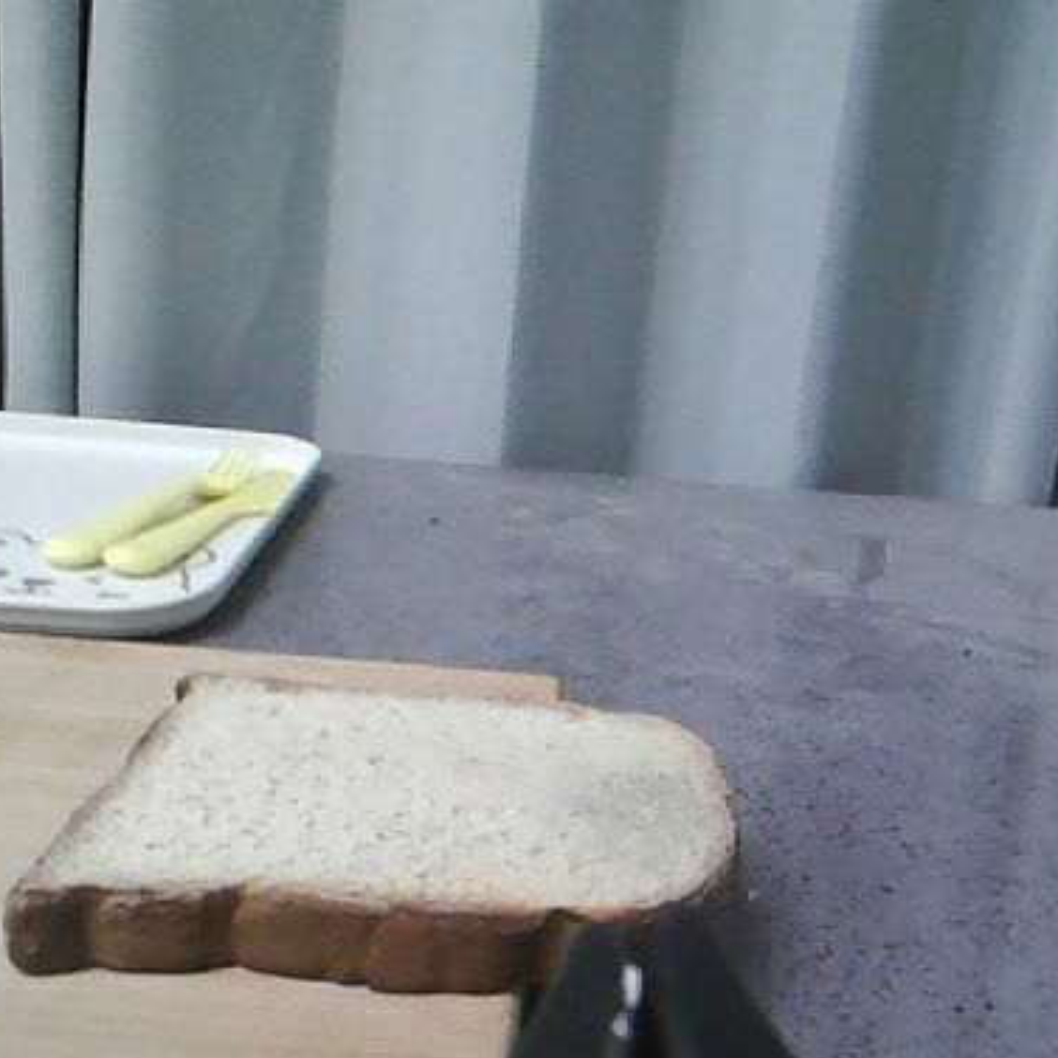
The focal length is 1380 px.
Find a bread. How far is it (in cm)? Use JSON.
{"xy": [389, 842], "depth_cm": 28.7}
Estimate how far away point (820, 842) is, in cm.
37.1
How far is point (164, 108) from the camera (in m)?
0.69
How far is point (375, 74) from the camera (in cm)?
72.2
